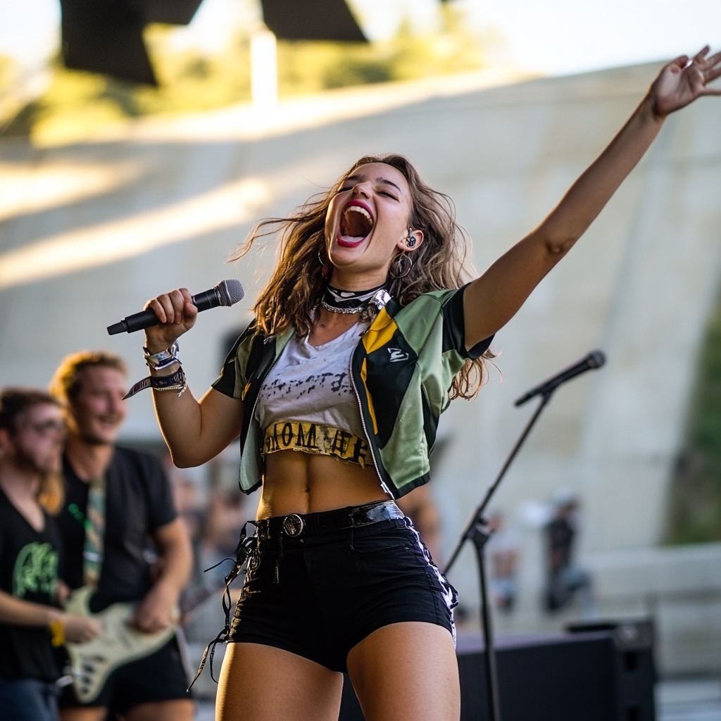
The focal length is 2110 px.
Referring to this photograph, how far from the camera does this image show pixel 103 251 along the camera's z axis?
1216 inches

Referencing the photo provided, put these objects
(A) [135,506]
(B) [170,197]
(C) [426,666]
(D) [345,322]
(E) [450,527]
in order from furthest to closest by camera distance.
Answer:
(B) [170,197], (E) [450,527], (A) [135,506], (D) [345,322], (C) [426,666]

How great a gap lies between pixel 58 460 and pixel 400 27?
149 feet

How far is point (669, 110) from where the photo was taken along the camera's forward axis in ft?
13.8

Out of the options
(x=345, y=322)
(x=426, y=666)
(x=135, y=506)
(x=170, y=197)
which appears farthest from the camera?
(x=170, y=197)

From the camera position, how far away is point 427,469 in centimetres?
466

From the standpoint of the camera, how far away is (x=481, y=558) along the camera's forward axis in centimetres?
789

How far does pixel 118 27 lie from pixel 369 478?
574 cm

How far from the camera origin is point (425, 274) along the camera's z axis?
17.3 feet

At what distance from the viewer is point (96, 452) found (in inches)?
373

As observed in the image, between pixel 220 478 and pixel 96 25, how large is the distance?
58.1ft

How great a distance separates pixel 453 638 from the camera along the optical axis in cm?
454

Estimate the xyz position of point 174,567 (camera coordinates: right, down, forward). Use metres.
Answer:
(-0.82, 0.91, 9.25)

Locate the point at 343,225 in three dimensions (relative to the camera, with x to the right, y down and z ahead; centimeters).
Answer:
(-4, -33, 520)

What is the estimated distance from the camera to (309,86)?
5525cm

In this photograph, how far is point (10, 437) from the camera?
876 centimetres

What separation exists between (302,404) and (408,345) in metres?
0.28

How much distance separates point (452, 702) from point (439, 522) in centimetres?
1908

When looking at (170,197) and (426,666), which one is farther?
(170,197)

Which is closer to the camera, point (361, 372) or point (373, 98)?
point (361, 372)

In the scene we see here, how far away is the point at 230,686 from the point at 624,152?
4.77 feet

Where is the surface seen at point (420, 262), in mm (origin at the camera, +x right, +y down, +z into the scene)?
(153, -249, 5348)

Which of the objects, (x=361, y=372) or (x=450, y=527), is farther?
(x=450, y=527)
